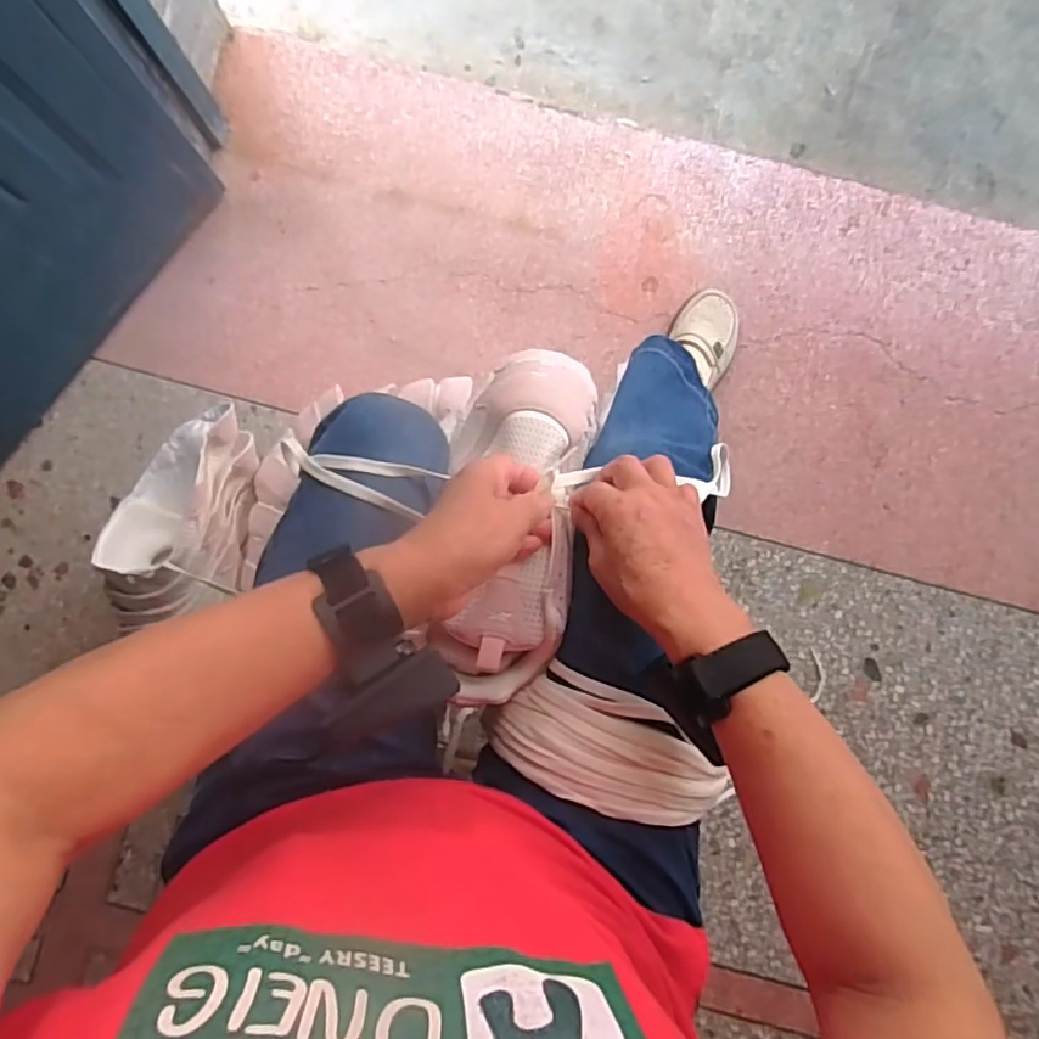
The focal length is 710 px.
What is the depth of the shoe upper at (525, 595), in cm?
50.5
